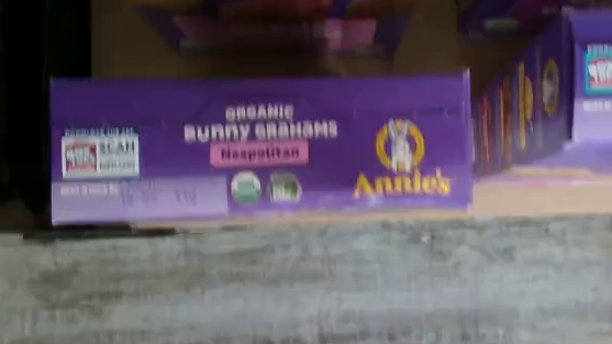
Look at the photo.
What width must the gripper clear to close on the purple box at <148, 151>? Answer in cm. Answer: 4.4
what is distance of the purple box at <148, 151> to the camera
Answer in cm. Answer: 21.4
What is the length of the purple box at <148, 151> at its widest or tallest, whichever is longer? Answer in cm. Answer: 13.5
